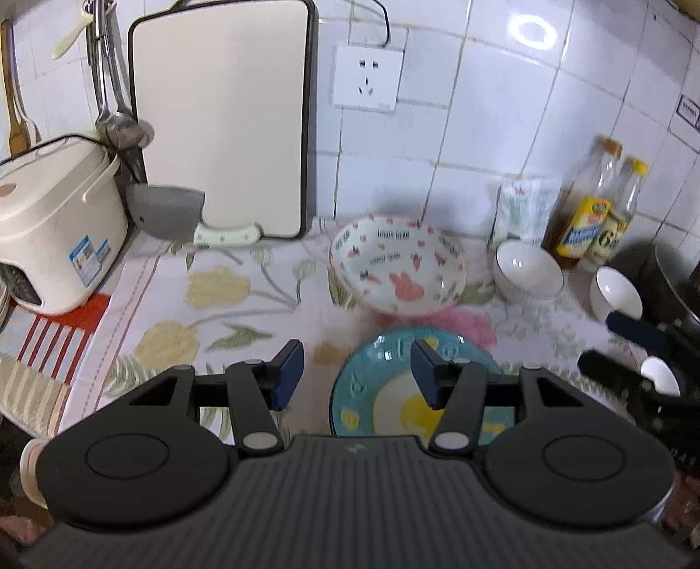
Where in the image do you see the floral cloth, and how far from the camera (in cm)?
(218, 307), 41.6 cm

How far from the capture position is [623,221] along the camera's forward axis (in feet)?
1.489

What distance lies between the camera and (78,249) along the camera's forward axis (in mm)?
337

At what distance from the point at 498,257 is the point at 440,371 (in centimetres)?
39.6

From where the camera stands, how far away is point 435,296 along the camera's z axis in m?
0.453

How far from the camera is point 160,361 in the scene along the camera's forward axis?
34.8 cm

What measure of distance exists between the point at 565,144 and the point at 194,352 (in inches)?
24.98

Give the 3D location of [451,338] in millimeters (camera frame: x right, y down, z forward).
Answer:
(116, 80, 368)

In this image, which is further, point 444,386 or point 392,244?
point 392,244

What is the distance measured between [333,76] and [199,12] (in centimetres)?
21.4

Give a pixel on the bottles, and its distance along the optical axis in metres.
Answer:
(588, 211), 0.447 metres

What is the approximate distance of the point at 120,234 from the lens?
1.468 feet

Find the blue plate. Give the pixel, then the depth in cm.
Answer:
(385,371), 34.8 cm

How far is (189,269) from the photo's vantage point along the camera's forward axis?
1.481 feet

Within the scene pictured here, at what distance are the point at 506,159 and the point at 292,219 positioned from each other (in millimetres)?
357

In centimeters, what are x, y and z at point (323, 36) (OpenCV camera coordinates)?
(-3.8, -30.4, 34.7)

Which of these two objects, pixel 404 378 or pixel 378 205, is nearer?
pixel 404 378

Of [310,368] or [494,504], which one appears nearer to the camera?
[494,504]

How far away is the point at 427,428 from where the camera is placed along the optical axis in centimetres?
30.6

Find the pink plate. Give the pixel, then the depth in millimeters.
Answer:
(397, 264), 495 millimeters

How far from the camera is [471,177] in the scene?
0.496m
